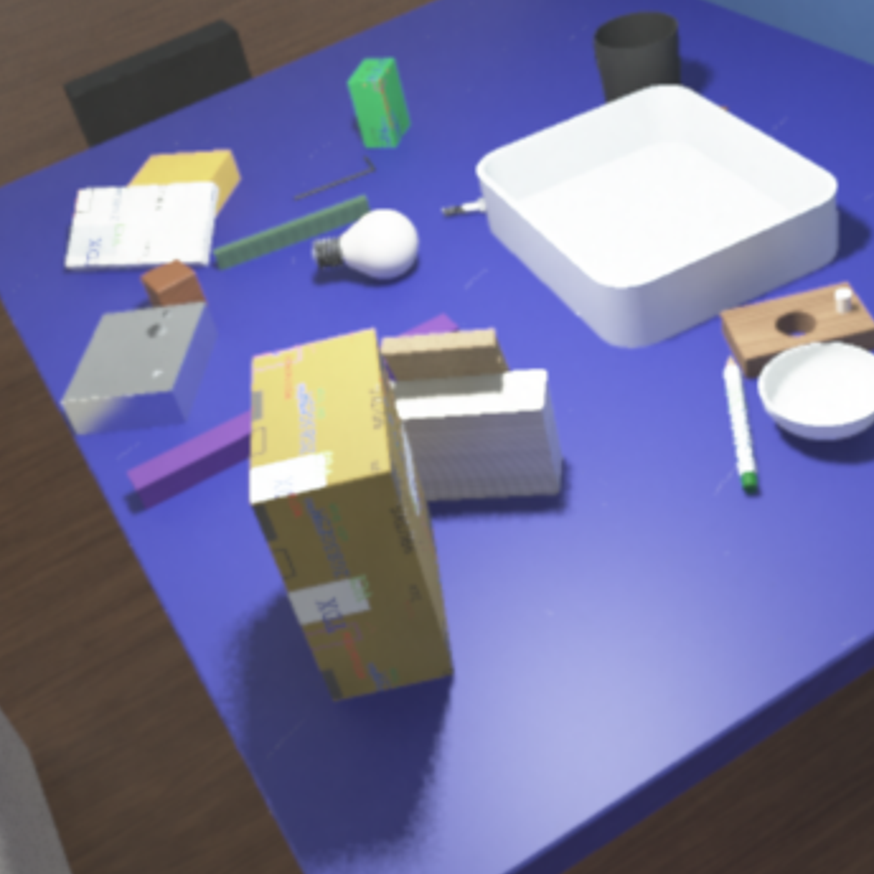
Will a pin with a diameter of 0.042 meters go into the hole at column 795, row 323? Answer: no
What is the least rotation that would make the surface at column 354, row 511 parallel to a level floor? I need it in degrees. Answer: 90°
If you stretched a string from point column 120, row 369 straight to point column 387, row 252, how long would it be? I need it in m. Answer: 0.236 meters
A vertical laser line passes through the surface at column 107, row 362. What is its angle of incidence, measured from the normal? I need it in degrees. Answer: 0°
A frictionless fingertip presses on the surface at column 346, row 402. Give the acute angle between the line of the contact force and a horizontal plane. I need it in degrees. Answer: 90°
